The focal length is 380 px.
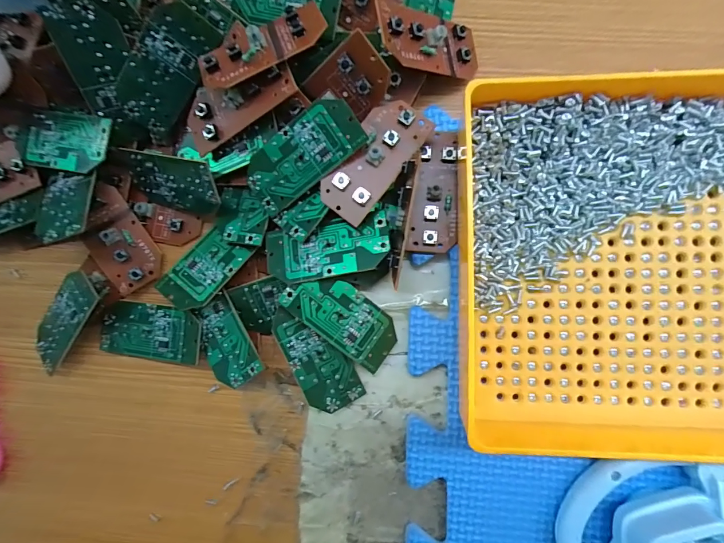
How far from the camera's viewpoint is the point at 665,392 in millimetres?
167

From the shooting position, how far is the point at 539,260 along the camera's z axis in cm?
17.2

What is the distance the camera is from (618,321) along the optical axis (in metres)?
0.170

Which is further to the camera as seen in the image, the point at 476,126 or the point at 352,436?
the point at 352,436

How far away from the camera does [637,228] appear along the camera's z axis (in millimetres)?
171

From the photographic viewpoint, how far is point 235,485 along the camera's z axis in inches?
8.10

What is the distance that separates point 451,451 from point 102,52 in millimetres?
256

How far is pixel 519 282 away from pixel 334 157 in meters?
0.102

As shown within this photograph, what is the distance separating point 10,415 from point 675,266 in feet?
1.175

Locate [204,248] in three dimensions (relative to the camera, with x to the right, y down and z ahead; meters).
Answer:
(-0.082, -0.012, 0.199)

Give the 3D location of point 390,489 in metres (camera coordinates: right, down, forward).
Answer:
(0.015, 0.113, 0.197)

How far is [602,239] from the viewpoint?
17.1 cm

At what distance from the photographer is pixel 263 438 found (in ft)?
0.672

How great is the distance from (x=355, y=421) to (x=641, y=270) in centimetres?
15.3

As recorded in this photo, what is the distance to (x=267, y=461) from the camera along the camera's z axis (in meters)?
0.204

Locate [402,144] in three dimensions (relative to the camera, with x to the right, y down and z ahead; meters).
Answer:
(0.019, -0.060, 0.180)

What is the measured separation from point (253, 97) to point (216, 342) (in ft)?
0.398

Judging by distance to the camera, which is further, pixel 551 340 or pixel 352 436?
pixel 352 436

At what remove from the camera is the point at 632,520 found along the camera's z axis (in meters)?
0.165

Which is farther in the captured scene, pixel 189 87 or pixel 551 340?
pixel 189 87

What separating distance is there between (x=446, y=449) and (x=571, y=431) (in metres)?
0.057
